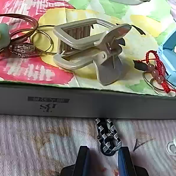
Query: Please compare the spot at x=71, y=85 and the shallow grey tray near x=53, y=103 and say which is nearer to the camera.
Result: the shallow grey tray near x=53, y=103
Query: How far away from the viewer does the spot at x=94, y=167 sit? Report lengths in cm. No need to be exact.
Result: 10cm
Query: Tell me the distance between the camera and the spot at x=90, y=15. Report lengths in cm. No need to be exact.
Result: 23cm
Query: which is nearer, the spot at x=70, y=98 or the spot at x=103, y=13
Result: the spot at x=70, y=98
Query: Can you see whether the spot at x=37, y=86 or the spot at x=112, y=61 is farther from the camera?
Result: the spot at x=112, y=61
